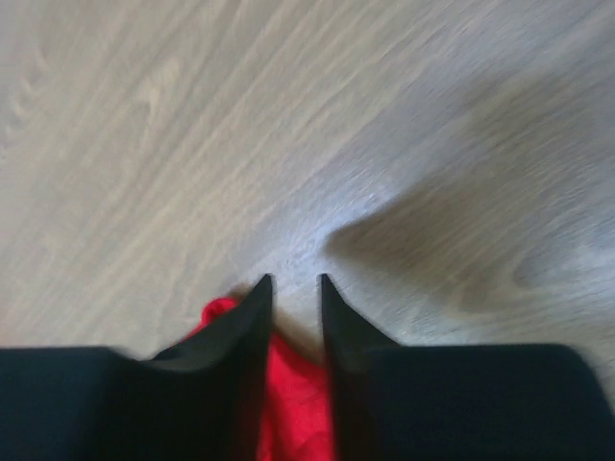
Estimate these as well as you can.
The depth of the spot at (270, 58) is 0.157 m.
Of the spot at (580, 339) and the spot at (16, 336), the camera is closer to the spot at (580, 339).
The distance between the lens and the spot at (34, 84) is 0.233 m.
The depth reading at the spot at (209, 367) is 0.063 m.
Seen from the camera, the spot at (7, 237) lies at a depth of 0.295 m.
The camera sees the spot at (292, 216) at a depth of 0.170 m.
